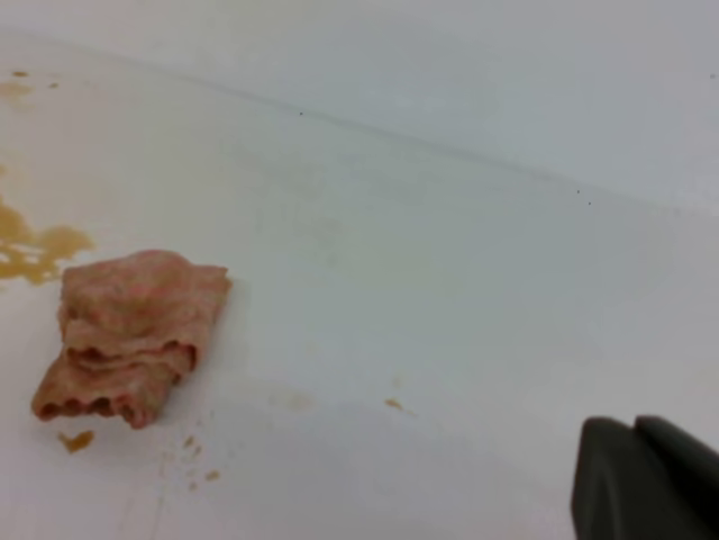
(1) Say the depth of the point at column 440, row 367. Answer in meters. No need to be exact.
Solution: Roughly 0.32 meters from the viewpoint.
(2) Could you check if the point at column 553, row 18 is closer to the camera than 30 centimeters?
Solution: No
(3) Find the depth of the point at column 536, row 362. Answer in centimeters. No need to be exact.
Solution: That's 33 centimeters.
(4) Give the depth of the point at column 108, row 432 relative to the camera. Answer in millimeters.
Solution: It's roughly 257 millimeters from the lens.
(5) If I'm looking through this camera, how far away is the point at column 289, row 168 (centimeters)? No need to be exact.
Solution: 42 centimeters, roughly.
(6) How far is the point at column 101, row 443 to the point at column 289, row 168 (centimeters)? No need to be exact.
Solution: It's about 22 centimeters.
